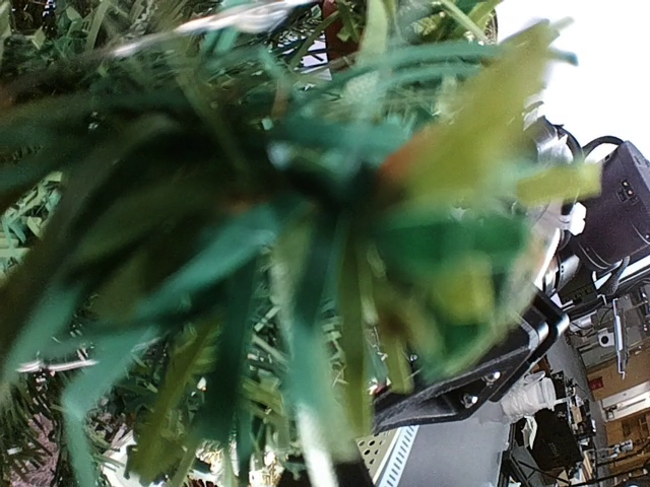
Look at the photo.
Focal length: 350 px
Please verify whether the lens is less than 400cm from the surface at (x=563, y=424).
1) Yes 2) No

1

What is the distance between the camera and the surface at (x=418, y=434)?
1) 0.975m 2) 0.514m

2

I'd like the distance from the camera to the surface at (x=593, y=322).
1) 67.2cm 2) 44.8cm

1

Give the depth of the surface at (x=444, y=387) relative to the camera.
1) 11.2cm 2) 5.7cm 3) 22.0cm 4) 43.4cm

1

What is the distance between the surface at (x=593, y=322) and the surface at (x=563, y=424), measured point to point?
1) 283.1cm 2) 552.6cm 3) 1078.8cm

1

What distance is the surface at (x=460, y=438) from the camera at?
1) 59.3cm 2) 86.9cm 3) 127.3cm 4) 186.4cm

1

